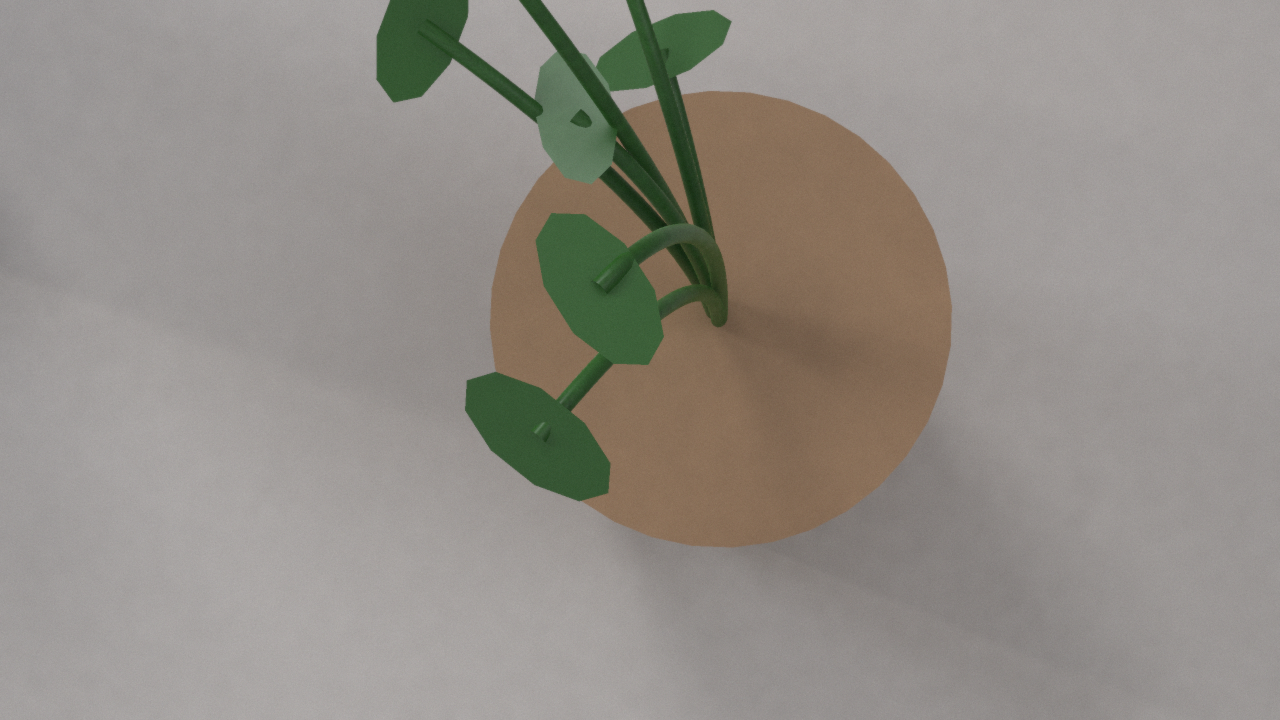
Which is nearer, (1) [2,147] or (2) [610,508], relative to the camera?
(2) [610,508]

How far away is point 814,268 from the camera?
0.859 meters

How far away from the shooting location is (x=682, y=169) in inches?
31.32

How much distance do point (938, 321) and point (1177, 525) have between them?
13.9 cm

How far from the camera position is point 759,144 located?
864 millimetres

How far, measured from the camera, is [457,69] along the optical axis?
3.206 ft

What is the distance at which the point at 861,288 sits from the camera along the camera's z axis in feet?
2.816

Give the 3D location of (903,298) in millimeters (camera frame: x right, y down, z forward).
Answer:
(68, -16, 858)

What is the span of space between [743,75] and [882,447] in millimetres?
166

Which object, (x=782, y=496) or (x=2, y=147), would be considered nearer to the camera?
(x=782, y=496)

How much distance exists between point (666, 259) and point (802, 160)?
0.144 feet

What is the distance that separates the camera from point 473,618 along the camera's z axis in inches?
37.58

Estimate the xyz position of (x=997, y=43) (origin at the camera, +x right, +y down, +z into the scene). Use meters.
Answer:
(0.105, -0.093, 0.977)

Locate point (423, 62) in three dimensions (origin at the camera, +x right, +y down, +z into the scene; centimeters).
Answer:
(-4.9, -6.8, 75.8)

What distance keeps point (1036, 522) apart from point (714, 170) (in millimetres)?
165

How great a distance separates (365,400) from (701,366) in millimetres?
144

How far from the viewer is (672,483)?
851 mm

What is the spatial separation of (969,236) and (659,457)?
0.160 metres

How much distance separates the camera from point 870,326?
0.857 metres

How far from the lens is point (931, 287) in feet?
2.815

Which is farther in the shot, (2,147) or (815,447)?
(2,147)
